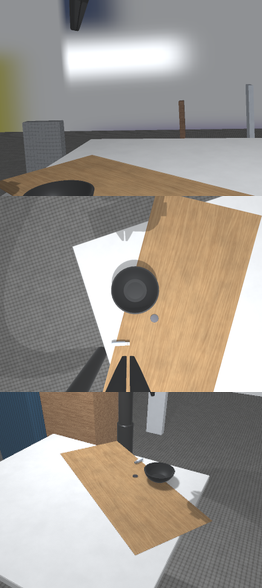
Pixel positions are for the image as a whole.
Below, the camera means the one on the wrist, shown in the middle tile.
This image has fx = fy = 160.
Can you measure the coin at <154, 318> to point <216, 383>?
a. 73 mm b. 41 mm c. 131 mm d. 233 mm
d.
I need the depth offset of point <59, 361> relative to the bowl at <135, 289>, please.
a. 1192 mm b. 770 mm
b.
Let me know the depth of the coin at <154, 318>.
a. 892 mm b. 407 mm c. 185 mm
b.
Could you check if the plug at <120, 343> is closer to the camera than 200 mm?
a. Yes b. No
b.
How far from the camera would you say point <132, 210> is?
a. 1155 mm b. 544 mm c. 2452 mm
a.
